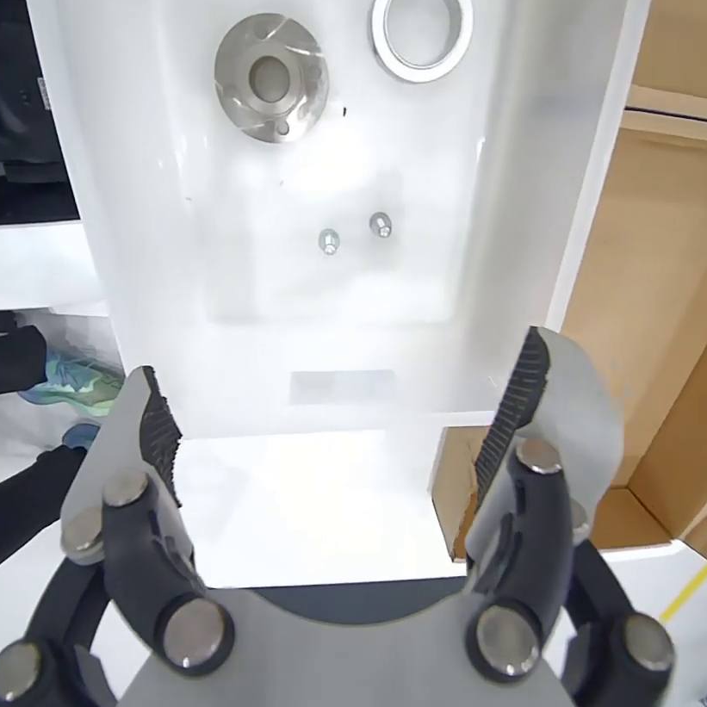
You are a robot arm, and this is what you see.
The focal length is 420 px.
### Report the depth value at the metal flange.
Approximately 0.190 meters.

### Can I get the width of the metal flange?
That'd be about 0.055 meters.

